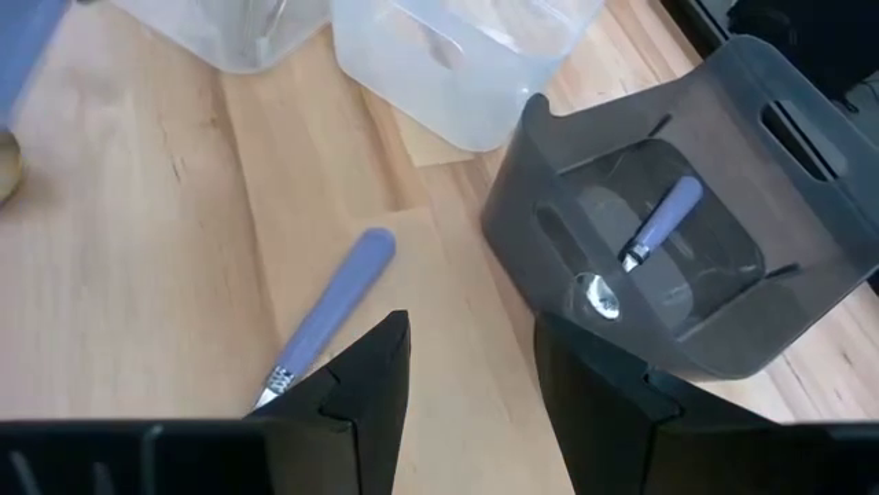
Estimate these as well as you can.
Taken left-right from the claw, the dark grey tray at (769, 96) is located 7.4 inches right.
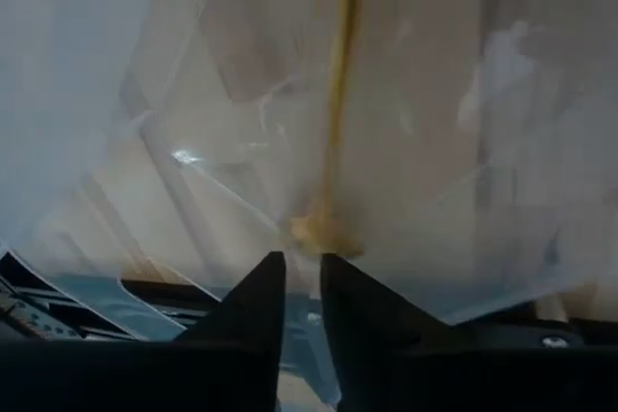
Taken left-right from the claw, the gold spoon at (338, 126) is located 0.6 inches right.
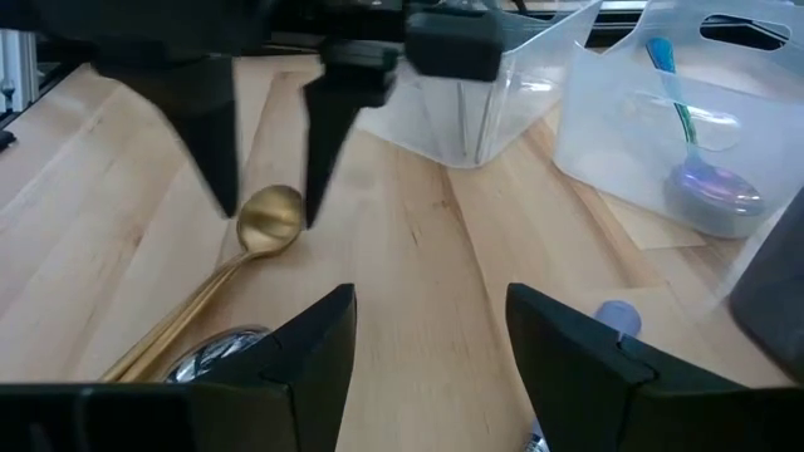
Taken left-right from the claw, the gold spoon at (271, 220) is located 3.1 inches left.
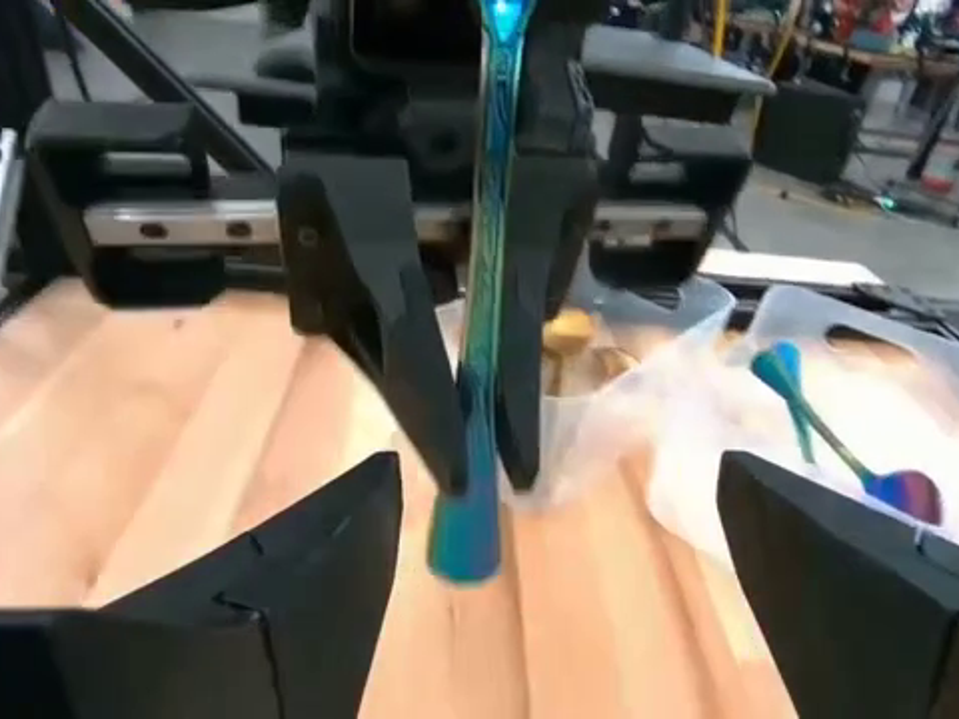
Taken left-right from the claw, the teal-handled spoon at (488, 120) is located 0.6 inches left.
